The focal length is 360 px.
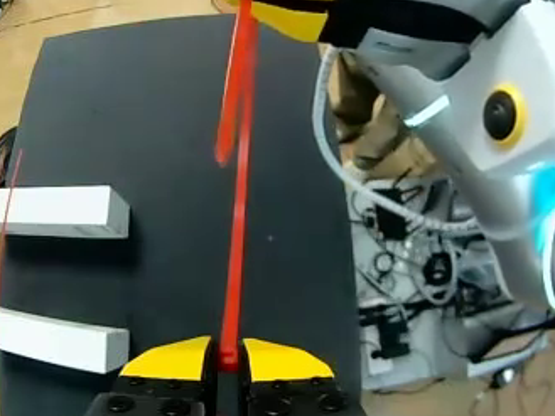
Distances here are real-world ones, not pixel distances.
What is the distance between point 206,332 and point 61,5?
2.26 meters

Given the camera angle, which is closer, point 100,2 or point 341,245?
point 341,245

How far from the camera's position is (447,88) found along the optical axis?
174 millimetres

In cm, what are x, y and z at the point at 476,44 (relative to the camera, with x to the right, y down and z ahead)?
(10.1, -7.8, 14.4)

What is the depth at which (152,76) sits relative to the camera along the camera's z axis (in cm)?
69.2

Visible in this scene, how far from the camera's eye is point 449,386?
1.28 metres

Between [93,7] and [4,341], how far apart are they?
2.05 meters

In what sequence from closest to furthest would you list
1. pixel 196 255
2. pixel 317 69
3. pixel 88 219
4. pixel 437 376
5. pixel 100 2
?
pixel 88 219, pixel 196 255, pixel 317 69, pixel 437 376, pixel 100 2

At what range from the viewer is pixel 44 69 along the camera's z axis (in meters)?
0.68

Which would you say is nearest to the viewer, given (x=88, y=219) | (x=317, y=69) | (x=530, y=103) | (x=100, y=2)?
(x=530, y=103)

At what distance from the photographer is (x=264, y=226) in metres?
0.63

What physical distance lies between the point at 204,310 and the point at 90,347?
203mm

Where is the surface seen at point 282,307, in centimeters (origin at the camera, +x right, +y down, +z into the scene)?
(1.1, 16.9, 59.2)

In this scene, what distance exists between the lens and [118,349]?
0.49m

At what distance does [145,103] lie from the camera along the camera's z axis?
2.205ft

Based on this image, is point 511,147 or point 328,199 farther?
point 328,199

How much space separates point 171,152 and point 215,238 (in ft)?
0.61

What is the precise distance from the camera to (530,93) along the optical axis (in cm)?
11.6

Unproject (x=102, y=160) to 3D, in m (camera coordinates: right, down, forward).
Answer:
(-0.338, -0.090, 0.629)

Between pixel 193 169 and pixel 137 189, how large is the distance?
11.1cm

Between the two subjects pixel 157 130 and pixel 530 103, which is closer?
pixel 530 103

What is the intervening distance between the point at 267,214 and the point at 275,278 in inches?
4.50

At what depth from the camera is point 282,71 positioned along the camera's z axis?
0.72 meters
